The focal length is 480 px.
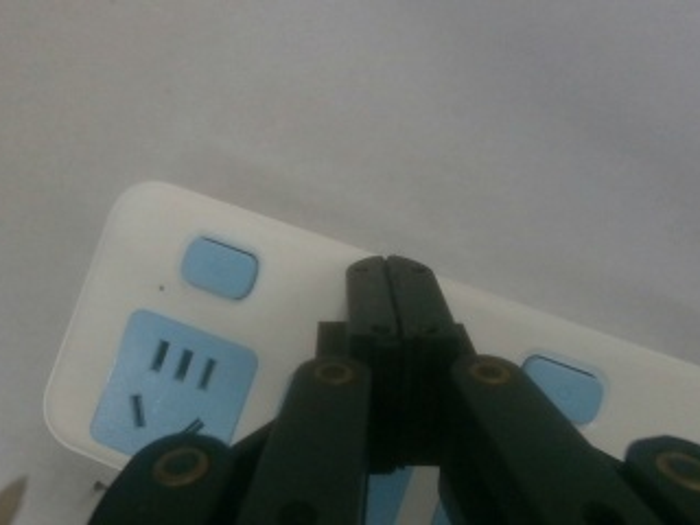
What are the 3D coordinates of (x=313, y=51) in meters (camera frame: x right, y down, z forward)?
(-0.011, -0.067, 0.150)

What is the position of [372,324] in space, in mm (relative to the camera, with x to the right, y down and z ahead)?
(4, 10, 79)

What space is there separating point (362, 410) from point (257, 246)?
63 mm

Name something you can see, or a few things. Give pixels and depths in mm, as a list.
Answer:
- power strip [154, 219]: 117 mm

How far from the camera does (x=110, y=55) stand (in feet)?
0.499

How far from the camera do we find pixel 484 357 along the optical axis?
75mm

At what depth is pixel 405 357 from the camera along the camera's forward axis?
0.252 feet

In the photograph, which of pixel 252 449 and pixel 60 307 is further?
pixel 60 307

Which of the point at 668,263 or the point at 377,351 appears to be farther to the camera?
the point at 668,263

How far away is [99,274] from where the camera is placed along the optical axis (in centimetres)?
11.8

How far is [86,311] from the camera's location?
0.118m

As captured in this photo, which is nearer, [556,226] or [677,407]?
[677,407]

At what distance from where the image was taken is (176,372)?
4.56 inches

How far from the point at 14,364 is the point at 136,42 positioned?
0.110 metres

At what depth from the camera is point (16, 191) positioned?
15.1 cm

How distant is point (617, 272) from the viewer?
0.143 meters

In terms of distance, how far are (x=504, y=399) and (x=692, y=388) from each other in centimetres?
7.3

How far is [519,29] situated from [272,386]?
0.424 ft
